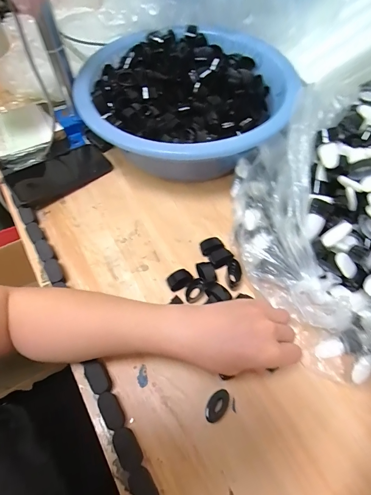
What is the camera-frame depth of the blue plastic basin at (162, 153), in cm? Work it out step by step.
Edge pixels: (73, 85), (301, 85)
True span across the line of sight ≈ 39.7 cm
Span in pixels = 301 - 73 = 228 px
Focal length ≈ 290 px
Depth = focal length × true span / span in pixels = 290 × 39.7 / 228 = 50.5 cm
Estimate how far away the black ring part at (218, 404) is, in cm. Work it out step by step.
Edge pixels: (225, 389), (209, 422)
True span across the line of sight ≈ 3.9 cm
Span in pixels = √((225 - 209)² + (422 - 389)²) = 37 px
Depth = focal length × true span / span in pixels = 290 × 3.9 / 37 = 30.6 cm
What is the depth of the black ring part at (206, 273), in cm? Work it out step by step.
Edge pixels: (197, 272), (215, 272)
True span across the line of sight ≈ 2.4 cm
Span in pixels = 215 - 197 = 18 px
Depth = focal length × true span / span in pixels = 290 × 2.4 / 18 = 38.7 cm
